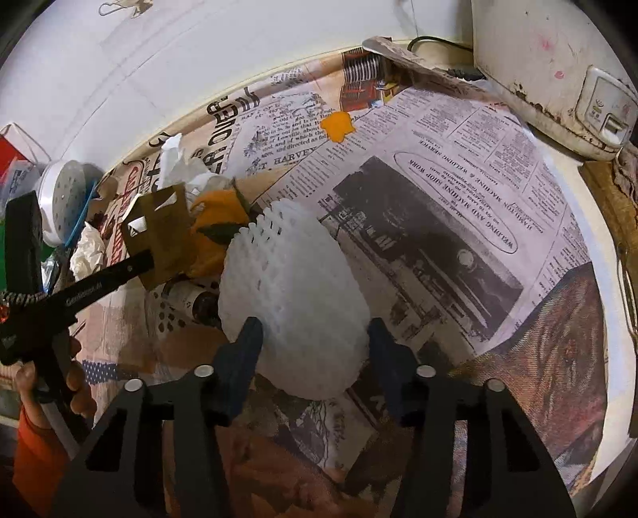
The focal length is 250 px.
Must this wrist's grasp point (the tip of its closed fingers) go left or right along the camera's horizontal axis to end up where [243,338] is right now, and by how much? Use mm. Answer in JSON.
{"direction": "left", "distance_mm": 30}

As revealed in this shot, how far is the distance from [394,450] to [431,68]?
341 mm

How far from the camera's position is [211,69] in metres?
0.252

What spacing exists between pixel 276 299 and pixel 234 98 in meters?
0.328

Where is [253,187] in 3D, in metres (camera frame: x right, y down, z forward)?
(-0.058, -0.075, 0.230)

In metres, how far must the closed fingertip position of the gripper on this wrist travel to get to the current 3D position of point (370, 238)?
0.080

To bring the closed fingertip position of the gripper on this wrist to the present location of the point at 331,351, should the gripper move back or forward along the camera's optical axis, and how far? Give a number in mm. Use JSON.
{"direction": "back", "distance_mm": 25}

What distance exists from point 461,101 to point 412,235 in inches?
7.84

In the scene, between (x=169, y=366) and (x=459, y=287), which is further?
(x=169, y=366)

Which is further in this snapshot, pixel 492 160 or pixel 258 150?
pixel 258 150

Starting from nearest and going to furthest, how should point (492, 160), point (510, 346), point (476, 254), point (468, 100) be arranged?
point (510, 346)
point (476, 254)
point (492, 160)
point (468, 100)

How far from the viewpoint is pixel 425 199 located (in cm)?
16.9

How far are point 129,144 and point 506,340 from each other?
0.595 metres

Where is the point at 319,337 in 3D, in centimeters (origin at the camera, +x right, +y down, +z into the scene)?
(0.3, 3.3, 10.4)

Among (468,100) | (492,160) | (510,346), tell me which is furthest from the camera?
(468,100)

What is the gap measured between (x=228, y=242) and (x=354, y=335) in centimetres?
11.4

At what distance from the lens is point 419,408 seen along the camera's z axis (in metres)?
0.061

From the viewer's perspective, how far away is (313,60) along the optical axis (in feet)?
0.830

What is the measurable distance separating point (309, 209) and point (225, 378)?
0.499 ft

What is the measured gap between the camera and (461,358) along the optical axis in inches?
4.81

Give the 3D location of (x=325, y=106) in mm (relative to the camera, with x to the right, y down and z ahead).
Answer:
(16, -192, 254)

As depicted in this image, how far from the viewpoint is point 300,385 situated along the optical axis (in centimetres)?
11.2

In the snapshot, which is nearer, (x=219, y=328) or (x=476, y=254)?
(x=476, y=254)

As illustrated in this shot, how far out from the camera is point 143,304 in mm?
223

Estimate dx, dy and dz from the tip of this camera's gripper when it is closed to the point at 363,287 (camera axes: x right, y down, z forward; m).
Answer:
(0.033, -0.020, 0.031)

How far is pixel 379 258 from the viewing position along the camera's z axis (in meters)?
0.164

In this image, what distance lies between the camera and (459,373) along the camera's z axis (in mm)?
119
